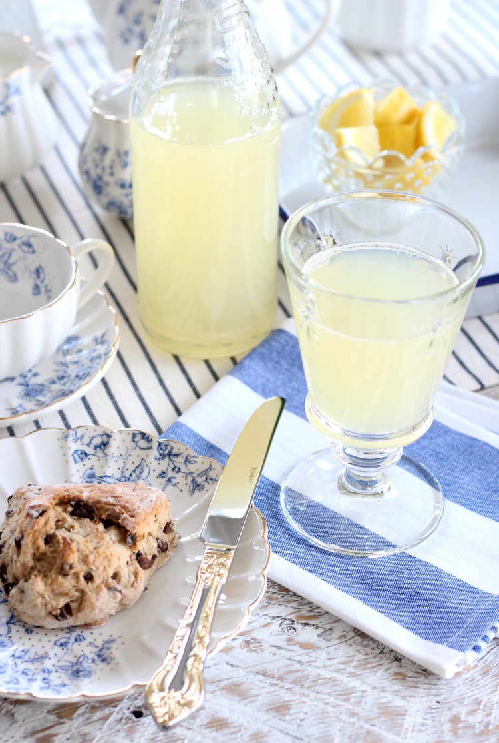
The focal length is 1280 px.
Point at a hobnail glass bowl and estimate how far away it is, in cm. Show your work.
Position in the image: (386, 162)
Edge pixels: (312, 154), (462, 148)
Apparent size = sqrt((462 - 312)^2 + (154 - 148)^2) = 150 px
True size: about 8.4 cm
Depth = focal length * true size / apparent size = 1280 * 8.4 / 150 = 71.7 cm
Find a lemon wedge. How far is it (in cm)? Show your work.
Position in the image: (349, 110)
Edge pixels: (319, 125), (374, 98)
Apparent size = sqrt((374 - 319)^2 + (125 - 98)^2) = 61 px
True size: about 3.5 cm
Depth = focal length * true size / apparent size = 1280 * 3.5 / 61 = 73.4 cm
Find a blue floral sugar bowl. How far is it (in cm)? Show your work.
Position in the image: (109, 147)
Edge pixels: (108, 211), (110, 77)
Apparent size = sqrt((110 - 108)^2 + (211 - 77)^2) = 134 px
True size: about 7.5 cm
Depth = focal length * true size / apparent size = 1280 * 7.5 / 134 = 71.6 cm
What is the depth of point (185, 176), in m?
0.608
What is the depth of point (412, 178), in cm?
71.6
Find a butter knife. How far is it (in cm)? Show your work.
Position in the image: (212, 569)
Edge pixels: (163, 725), (267, 400)
Apparent size = sqrt((267 - 163)^2 + (725 - 400)^2) = 341 px
True size: about 14.0 cm
Depth = focal length * true size / apparent size = 1280 * 14.0 / 341 = 52.6 cm
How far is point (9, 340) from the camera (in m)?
0.602
